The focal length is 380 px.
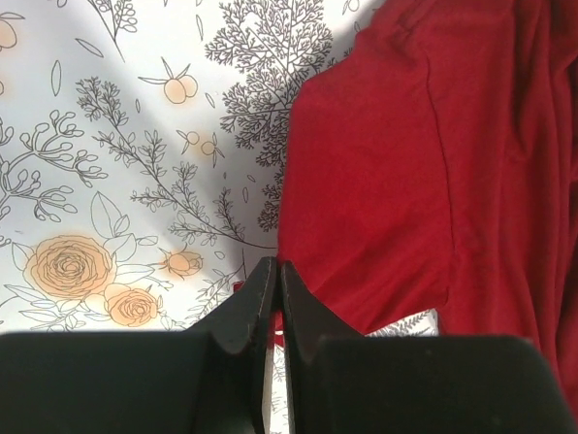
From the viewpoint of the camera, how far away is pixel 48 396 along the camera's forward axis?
0.03 m

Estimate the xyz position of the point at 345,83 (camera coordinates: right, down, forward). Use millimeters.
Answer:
(28, -65, 187)

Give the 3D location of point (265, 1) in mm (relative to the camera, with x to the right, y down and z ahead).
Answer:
(-10, -94, 165)

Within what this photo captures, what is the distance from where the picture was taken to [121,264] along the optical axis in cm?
19.7

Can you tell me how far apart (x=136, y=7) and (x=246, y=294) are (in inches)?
4.92

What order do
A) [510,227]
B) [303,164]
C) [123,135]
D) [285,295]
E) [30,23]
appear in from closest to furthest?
[285,295], [30,23], [123,135], [303,164], [510,227]

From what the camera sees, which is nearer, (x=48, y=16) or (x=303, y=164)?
(x=48, y=16)

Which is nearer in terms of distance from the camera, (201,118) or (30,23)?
(30,23)

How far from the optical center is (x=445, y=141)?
0.23 m

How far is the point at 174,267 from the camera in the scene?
8.22 inches

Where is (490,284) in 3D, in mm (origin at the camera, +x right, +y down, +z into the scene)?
(151, 51, 287)

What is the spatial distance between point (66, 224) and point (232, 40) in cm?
11.6

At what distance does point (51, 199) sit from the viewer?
0.562 ft

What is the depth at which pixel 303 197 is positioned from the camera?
0.20m

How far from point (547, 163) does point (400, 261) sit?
0.11 metres

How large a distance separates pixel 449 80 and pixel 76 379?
22.7cm

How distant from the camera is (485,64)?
0.21 meters

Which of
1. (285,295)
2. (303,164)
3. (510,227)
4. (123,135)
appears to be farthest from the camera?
(510,227)

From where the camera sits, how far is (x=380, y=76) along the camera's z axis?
19.2 cm

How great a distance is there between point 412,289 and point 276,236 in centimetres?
11.4

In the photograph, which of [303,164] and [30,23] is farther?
[303,164]

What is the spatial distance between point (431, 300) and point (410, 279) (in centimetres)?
3.3

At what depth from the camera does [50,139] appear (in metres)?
0.16
